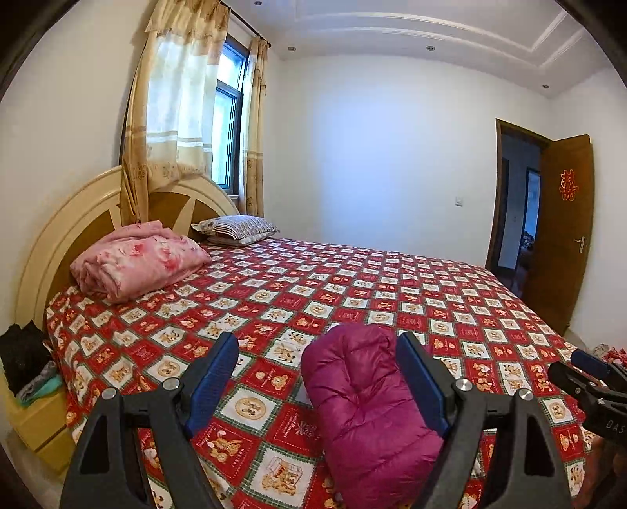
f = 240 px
The picture puts the striped pillow at (237, 229) at a depth of 145 centimetres.
Given pixel (211, 443) and pixel (520, 240), the farther one from the lens is pixel (520, 240).
The segment joining the folded pink blanket at (137, 262) and the striped pillow at (237, 229) has a length of 82 centimetres.
